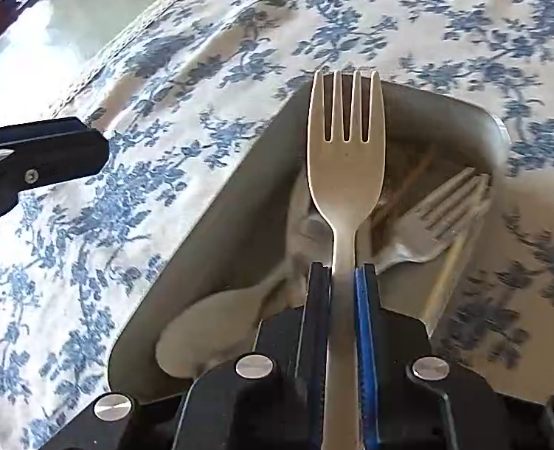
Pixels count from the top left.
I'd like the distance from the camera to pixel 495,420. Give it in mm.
65 millimetres.

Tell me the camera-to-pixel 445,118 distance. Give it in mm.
226 millimetres.

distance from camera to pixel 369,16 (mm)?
352 millimetres.

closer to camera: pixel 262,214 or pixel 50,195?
Pixel 262,214.

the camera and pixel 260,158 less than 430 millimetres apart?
Yes.

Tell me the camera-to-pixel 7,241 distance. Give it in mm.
345 millimetres.

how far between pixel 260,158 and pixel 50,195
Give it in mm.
209 millimetres.

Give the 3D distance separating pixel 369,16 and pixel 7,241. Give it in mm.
369 millimetres.

